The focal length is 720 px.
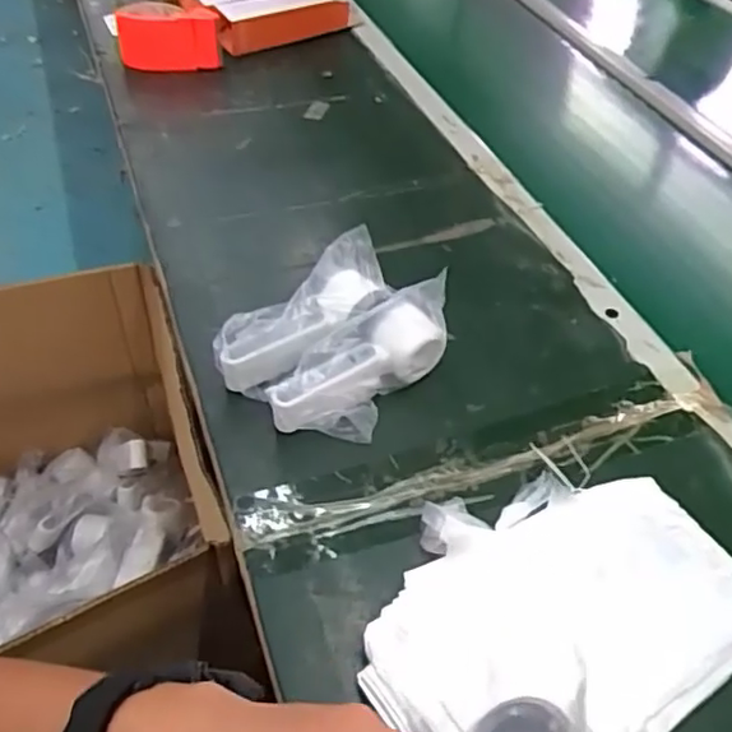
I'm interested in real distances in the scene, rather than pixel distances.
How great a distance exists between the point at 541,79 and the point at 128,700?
1572 millimetres

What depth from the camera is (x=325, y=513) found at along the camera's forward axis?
22.12 inches

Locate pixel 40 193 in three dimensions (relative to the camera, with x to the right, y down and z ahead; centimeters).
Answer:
(-90.4, -48.0, 200.9)

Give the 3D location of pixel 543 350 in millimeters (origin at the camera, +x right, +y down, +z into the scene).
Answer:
(171, -15, 696)

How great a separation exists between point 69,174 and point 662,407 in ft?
6.254

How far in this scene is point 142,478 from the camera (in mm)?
1017

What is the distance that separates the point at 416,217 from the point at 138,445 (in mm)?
484

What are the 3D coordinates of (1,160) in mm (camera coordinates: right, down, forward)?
(-1090, -616, 2166)

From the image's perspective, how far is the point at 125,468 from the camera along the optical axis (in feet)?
3.295

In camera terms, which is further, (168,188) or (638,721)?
(168,188)

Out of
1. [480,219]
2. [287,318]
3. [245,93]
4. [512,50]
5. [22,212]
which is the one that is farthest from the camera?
[22,212]

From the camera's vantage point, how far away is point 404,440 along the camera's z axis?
2.027 feet

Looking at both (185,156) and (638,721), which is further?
(185,156)

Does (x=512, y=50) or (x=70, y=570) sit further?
(x=512, y=50)

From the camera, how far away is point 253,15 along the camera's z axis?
1068mm

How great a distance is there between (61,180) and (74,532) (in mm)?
1419

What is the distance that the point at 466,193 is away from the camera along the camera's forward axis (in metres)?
0.867

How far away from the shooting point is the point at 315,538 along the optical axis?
0.546 meters

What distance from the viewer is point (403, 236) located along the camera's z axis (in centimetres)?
81.4

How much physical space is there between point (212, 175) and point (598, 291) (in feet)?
1.553

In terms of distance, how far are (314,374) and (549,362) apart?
0.232m

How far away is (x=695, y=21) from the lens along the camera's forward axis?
1.436 m

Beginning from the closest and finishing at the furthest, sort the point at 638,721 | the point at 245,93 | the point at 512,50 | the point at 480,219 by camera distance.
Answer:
the point at 638,721 → the point at 480,219 → the point at 245,93 → the point at 512,50
